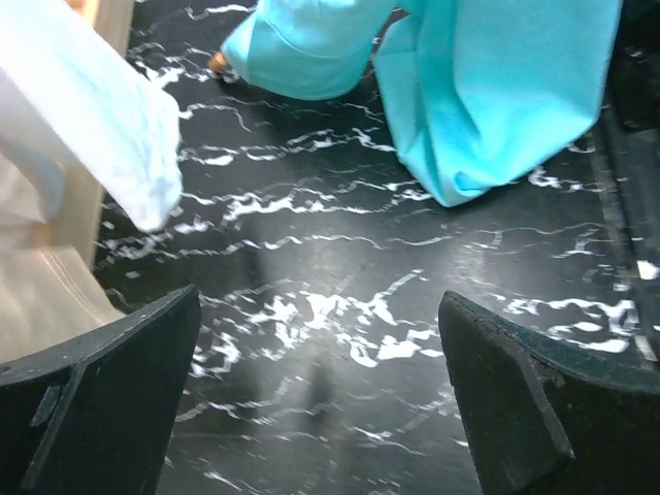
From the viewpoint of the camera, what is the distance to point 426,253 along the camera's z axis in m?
0.339

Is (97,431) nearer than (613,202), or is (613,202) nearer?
(97,431)

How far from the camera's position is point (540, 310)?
31.4 centimetres

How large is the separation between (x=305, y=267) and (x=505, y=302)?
0.164m

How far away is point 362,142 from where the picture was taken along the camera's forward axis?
0.380 m

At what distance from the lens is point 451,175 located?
0.314m

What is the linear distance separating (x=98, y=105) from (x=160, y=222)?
57mm

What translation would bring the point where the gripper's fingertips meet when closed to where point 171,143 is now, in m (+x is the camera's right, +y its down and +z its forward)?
(-0.079, -0.076, 0.067)

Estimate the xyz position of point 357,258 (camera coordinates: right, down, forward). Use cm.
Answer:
(3.0, 0.7, 34.4)

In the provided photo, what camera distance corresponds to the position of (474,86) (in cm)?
33.5

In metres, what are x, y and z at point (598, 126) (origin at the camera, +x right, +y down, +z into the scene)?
(0.248, -0.111, 0.359)

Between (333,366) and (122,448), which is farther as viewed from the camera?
(333,366)

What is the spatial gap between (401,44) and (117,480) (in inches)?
15.51

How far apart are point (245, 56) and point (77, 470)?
0.305 metres

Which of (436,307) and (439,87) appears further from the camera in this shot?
(439,87)

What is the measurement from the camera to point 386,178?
1.198ft

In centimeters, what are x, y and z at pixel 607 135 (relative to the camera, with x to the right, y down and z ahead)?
(25.4, -10.2, 35.6)

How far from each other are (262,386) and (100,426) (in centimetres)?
24.4

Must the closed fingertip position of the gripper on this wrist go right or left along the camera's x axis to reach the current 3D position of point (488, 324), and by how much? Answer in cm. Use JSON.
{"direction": "right", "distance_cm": 4.6}

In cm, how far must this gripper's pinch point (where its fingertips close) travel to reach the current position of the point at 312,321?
18.5

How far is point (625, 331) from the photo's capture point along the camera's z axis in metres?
0.302

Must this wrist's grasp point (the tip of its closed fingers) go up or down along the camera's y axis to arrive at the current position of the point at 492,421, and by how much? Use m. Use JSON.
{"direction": "down", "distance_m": 0.025}

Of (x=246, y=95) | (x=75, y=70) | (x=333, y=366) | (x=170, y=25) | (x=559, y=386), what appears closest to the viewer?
(x=559, y=386)

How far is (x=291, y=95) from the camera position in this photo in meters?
0.368

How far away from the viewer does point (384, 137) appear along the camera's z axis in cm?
37.9

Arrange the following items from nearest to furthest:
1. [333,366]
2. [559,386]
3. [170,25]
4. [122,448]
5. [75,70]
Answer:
[559,386]
[122,448]
[75,70]
[333,366]
[170,25]

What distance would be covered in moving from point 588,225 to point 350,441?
260mm
